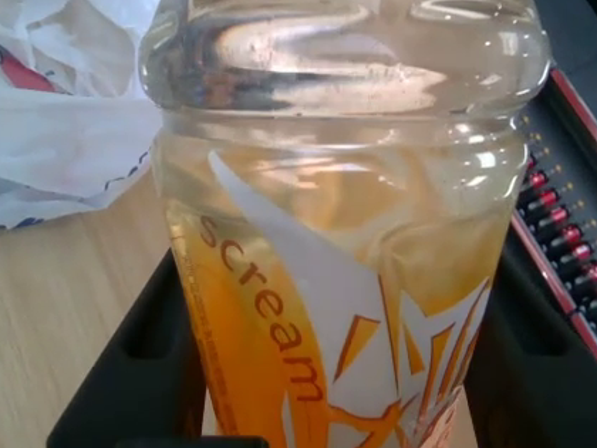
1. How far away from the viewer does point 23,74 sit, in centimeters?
29.3 centimeters.
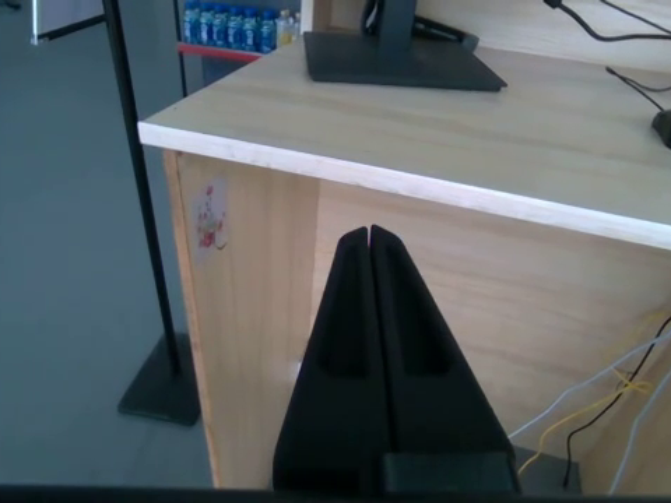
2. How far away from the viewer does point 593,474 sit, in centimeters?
107.9 centimeters.
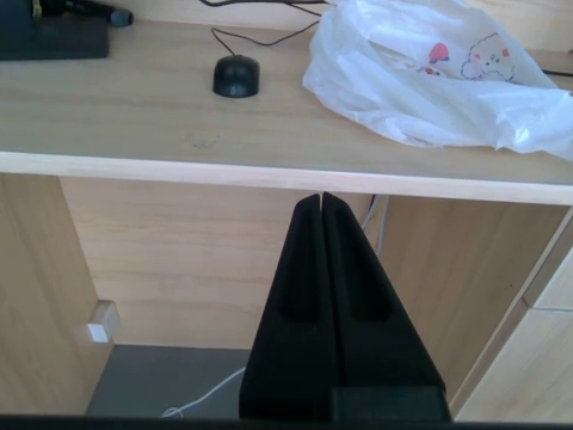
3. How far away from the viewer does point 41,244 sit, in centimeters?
82.4 centimeters.
